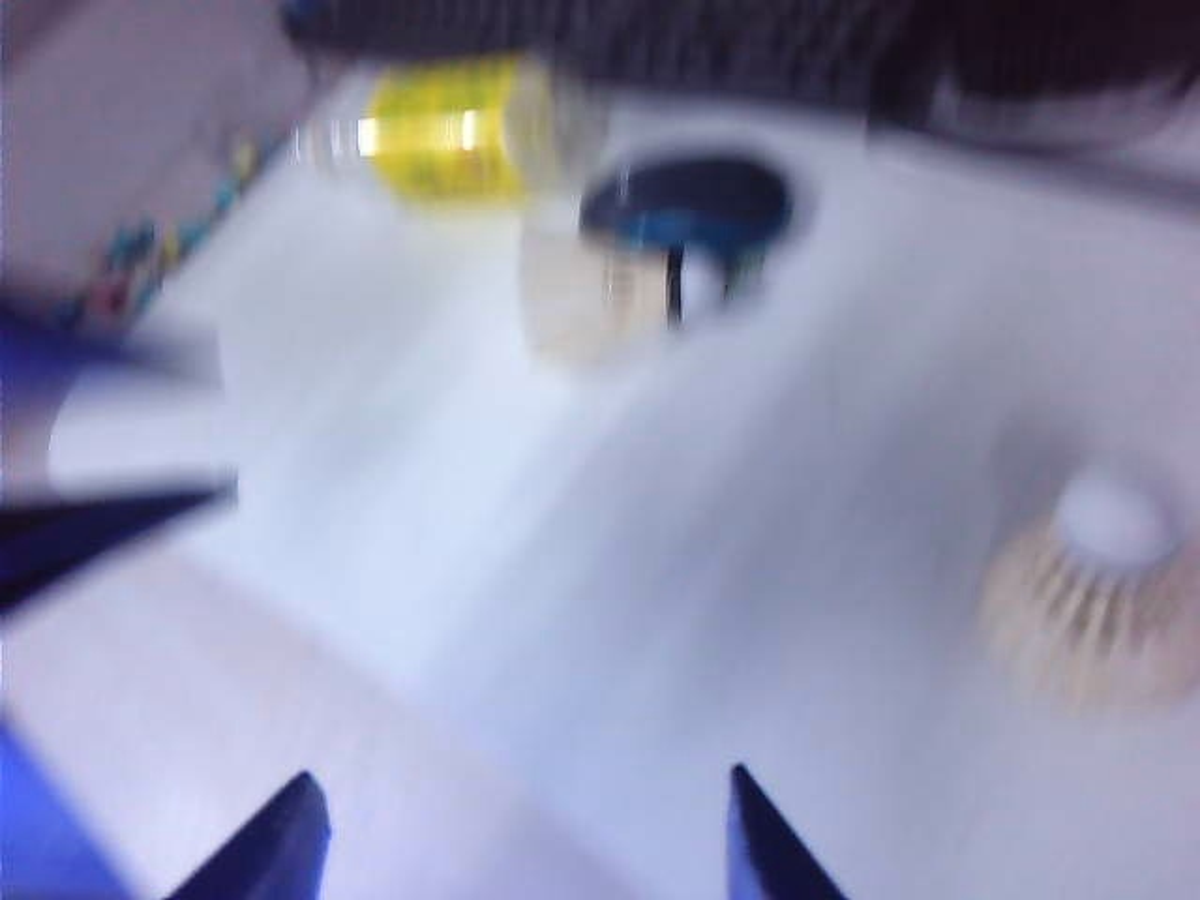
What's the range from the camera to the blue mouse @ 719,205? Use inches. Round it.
about 14 in
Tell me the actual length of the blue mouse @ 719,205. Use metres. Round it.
about 0.08 m
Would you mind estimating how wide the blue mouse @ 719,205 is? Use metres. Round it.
about 0.04 m
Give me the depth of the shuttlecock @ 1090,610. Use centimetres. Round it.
about 23 cm
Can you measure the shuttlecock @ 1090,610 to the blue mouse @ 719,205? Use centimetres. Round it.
about 21 cm
